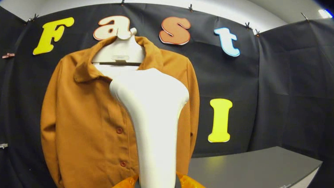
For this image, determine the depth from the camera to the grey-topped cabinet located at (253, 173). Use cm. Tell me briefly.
Looks like 31.0 centimetres.
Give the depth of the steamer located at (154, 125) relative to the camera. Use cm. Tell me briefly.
11.5 centimetres or so.
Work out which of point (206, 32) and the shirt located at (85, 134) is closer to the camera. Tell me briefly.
I'd say the shirt located at (85, 134).
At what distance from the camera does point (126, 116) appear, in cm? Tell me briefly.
Depth: 32.1 centimetres.
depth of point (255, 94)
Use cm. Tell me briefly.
Depth: 95.1 centimetres.
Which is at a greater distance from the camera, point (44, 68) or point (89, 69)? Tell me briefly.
Point (44, 68) is further.
